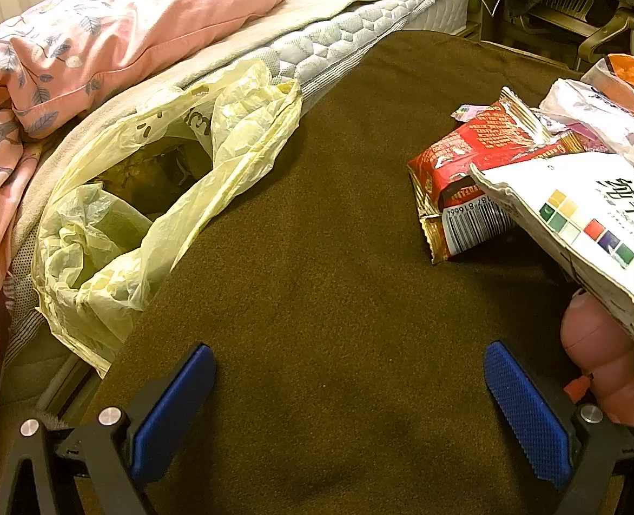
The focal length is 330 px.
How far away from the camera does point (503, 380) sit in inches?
3.45

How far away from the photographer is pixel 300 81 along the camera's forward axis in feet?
1.343

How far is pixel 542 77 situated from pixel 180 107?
0.341 metres

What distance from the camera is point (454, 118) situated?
0.640 ft

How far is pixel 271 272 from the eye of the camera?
13.8 cm

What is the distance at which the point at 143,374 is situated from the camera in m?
0.115

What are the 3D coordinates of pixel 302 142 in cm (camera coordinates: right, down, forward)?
(-0.9, -6.9, 19.1)

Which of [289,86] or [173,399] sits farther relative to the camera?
[289,86]

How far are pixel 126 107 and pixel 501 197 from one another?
0.362 m

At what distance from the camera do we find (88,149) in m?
0.231

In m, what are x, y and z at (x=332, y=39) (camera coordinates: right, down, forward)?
(0.017, -0.336, 0.435)

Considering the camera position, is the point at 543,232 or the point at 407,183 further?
the point at 407,183

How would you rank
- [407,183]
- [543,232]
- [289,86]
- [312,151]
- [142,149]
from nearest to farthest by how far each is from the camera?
[543,232] → [407,183] → [312,151] → [289,86] → [142,149]

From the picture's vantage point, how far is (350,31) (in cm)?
45.4

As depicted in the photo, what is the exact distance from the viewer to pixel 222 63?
1.129 ft

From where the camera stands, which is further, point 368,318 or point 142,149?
point 142,149

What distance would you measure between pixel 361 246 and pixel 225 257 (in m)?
0.060

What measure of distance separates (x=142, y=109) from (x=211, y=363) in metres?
0.269

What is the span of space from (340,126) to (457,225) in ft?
0.368

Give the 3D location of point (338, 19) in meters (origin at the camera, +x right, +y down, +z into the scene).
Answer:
(0.026, -0.391, 0.447)

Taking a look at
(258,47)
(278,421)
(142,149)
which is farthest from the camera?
(258,47)

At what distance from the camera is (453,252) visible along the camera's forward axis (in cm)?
12.7

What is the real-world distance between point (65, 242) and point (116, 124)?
11.4cm
